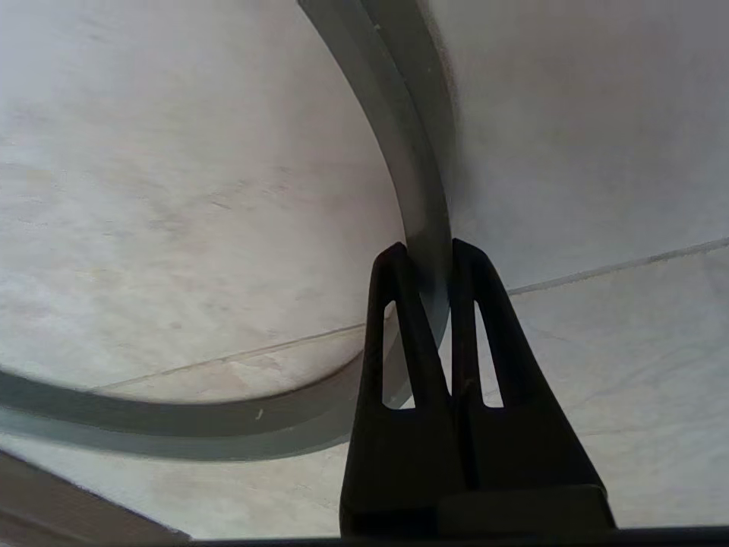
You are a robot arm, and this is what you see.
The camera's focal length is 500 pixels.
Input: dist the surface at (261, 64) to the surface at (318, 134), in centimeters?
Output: approximately 2.1cm
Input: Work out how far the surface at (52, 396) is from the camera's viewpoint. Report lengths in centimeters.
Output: approximately 23.7cm
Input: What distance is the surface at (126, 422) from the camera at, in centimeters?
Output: approximately 23.6cm
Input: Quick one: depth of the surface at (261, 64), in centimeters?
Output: approximately 12.0cm
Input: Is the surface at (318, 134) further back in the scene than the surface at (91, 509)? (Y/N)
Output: N
